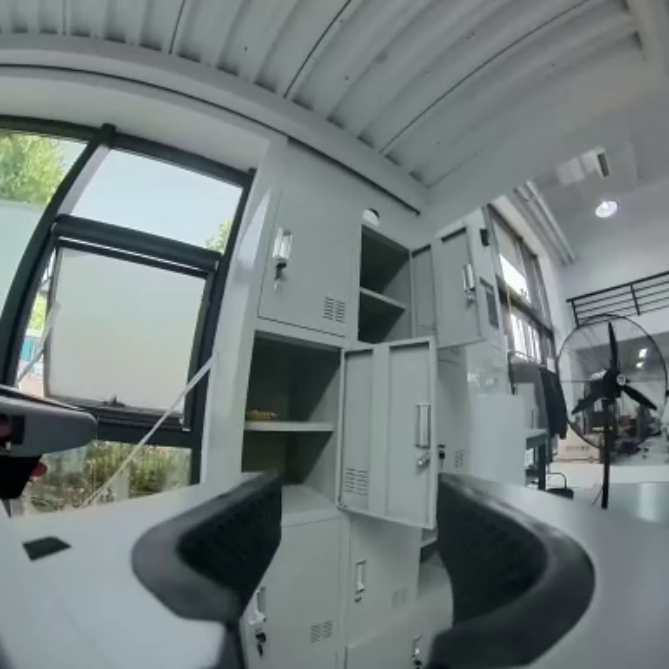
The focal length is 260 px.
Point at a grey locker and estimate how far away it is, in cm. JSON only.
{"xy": [388, 393], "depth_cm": 60.9}
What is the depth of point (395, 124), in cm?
129.8
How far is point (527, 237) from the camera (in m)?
4.19
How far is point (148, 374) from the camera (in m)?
1.02
